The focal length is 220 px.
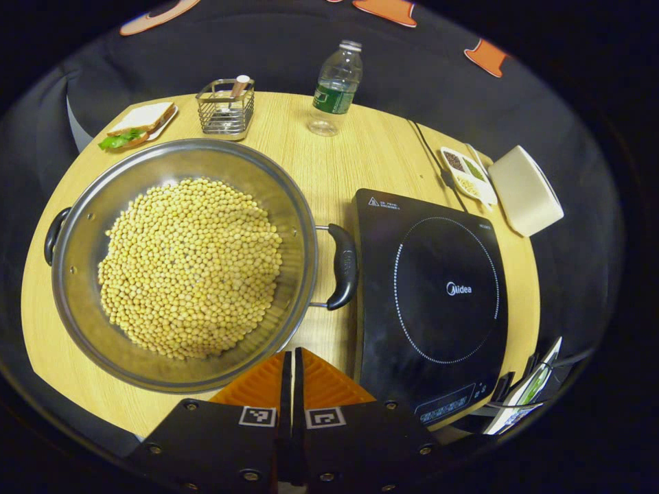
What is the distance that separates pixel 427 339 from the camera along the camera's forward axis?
0.556 ft

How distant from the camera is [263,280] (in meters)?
0.188

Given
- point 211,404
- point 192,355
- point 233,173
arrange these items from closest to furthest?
point 211,404 → point 192,355 → point 233,173

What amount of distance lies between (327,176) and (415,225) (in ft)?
0.447

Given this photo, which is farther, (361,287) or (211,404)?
(361,287)

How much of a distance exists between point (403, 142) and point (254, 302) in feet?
1.352

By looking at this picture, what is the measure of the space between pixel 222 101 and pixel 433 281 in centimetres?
33.4

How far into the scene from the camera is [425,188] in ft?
1.046

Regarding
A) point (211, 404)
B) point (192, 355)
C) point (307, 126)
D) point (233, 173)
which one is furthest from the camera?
point (307, 126)

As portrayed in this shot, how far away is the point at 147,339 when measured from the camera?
0.422 ft

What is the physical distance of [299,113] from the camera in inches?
13.19

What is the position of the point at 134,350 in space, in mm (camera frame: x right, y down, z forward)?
(-168, 109, 113)

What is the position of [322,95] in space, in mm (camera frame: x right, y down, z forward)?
(4, -244, 237)

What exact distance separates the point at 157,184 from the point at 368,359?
293 mm

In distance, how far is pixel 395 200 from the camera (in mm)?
220

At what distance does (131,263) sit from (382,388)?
0.273 metres

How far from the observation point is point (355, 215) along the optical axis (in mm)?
208

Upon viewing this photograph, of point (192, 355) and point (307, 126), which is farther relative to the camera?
point (307, 126)

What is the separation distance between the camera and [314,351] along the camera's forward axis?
183 millimetres

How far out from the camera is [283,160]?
0.888ft

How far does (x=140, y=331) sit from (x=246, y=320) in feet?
0.356

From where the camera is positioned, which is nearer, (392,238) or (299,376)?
(299,376)

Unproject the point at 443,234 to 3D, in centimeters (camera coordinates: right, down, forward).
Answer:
(12.9, -1.5, 22.0)
